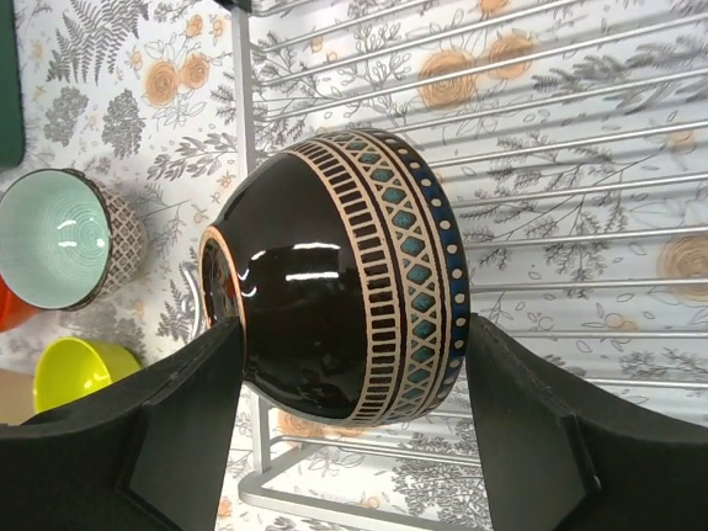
the glossy dark brown bowl at (336, 291) depth from viewpoint (centimeters):
13.3
closer: the spot at pixel (88, 78) or the spot at pixel (447, 51):
spot at pixel (447, 51)
viewer distance to the spot at pixel (131, 383) (centimeters):
9.3
estimated depth of the spot at pixel (96, 420) (centimeters):
7.1
the spot at pixel (516, 107) z distance from camera (centimeters):
28.9
depth of the spot at pixel (590, 364) (centimeters):
27.6
